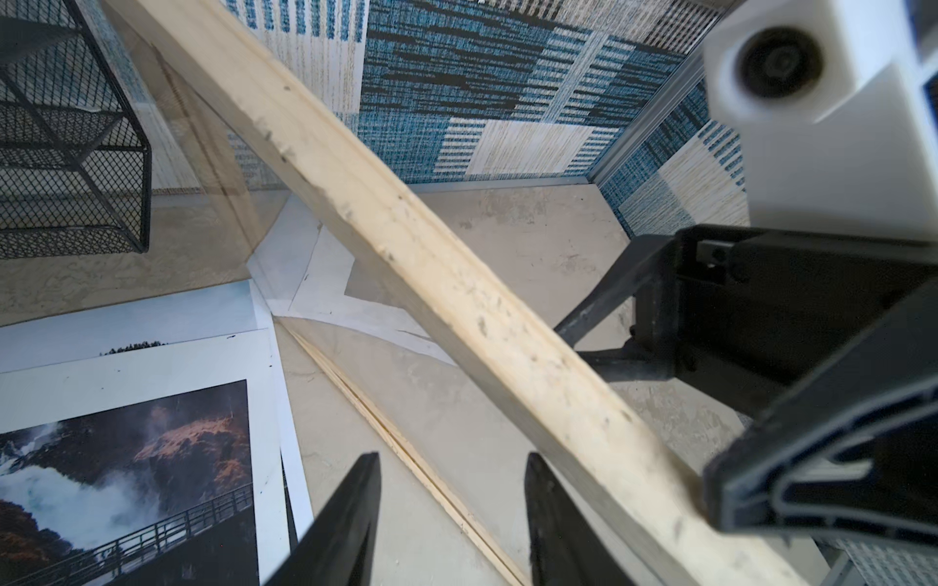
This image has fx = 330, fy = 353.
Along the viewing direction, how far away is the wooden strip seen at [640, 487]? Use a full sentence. The range from the camera to the wooden strip seen at [640, 487] is 7 centimetres.
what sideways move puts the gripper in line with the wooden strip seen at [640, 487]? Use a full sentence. Measured left/right from the fingertips, the wooden strip seen at [640, 487] sits 4 centimetres to the right.
